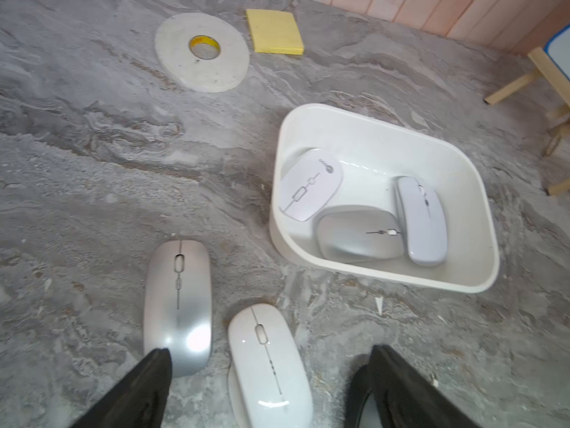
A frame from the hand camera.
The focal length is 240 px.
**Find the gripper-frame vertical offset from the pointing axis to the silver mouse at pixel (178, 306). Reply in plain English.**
The TCP, moving up or down in the gripper's frame to center on the silver mouse at pixel (178, 306), needs to go 2.5 inches down.

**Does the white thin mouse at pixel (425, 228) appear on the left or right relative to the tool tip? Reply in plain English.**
The lateral correction needed for the white thin mouse at pixel (425, 228) is to the right.

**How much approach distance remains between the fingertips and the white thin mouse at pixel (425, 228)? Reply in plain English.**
Counting only the direction the gripper points, the white thin mouse at pixel (425, 228) is ahead of the jaw tips by 7.5 inches.

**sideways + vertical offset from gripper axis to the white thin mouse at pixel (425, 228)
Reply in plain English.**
The in-plane displacement from the gripper axis to the white thin mouse at pixel (425, 228) amounts to 7.3 inches to the right and 2.0 inches down.

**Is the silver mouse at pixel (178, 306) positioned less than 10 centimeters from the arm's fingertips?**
nope

